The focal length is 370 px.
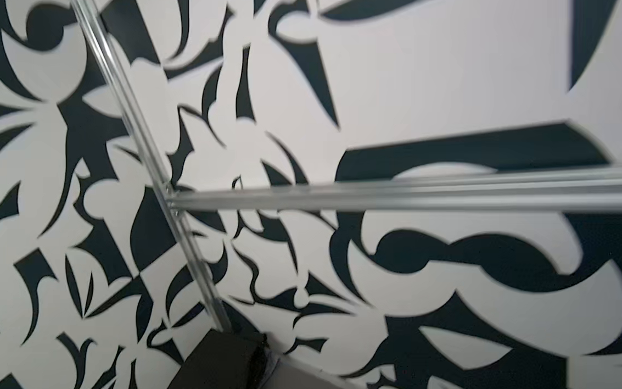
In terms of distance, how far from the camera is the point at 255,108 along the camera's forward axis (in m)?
0.618

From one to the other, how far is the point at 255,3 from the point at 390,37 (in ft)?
0.616

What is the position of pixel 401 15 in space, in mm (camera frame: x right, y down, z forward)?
(88, -175, 458)

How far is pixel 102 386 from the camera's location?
0.721 m

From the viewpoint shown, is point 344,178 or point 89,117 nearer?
point 344,178

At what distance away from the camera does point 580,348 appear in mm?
526

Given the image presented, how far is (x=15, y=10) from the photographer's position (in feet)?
1.947

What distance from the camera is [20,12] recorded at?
1.968 feet

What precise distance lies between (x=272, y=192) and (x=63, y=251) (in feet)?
1.448

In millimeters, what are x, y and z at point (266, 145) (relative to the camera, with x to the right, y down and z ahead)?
(-80, -76, 644)

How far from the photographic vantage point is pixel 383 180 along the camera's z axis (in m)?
0.562

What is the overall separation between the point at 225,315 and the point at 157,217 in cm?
33.8

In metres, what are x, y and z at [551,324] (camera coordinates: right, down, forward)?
(0.289, 0.156, 0.533)

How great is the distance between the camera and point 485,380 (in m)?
0.622

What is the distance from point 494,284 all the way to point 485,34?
0.949 feet

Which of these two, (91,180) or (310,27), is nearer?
(310,27)

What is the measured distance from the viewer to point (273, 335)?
0.902m

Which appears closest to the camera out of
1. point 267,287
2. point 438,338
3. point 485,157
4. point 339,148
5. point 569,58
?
point 569,58

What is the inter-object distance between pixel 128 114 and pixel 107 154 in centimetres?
9.3

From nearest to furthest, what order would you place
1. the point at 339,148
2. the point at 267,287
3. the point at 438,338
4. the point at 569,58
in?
the point at 569,58, the point at 339,148, the point at 438,338, the point at 267,287

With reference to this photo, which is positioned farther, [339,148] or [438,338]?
[438,338]

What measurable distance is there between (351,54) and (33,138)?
1.882 ft

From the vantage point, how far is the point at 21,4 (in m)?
0.602
